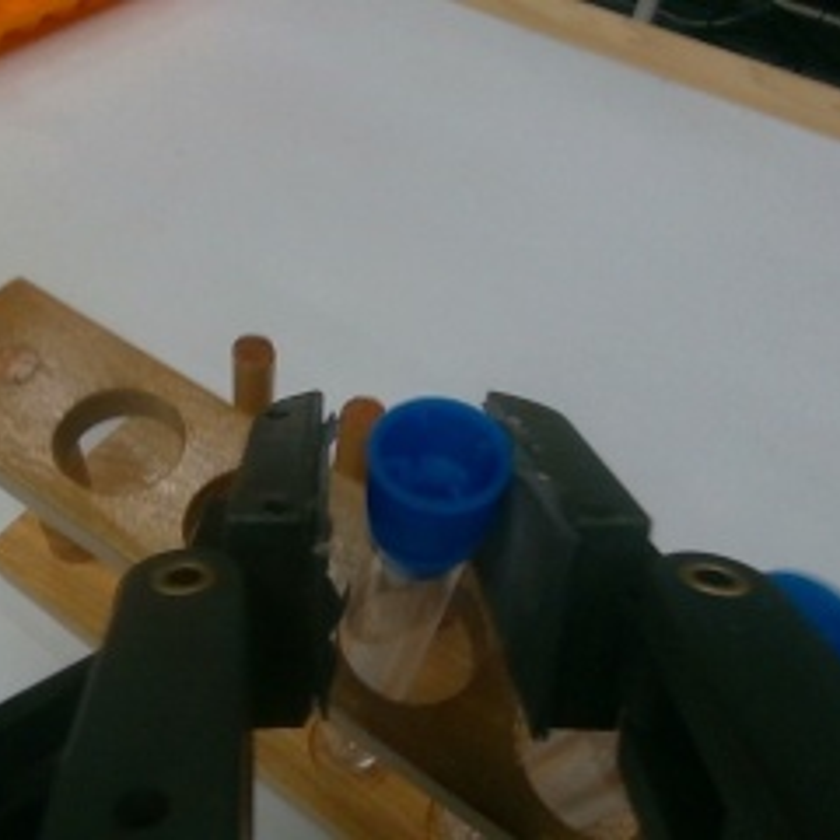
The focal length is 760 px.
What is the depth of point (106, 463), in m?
0.133
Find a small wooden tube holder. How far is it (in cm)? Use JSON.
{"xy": [99, 435], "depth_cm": 14.3}
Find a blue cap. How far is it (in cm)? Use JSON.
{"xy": [439, 456], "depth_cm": 8.6}
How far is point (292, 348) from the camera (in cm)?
26.3
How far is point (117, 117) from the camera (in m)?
0.336
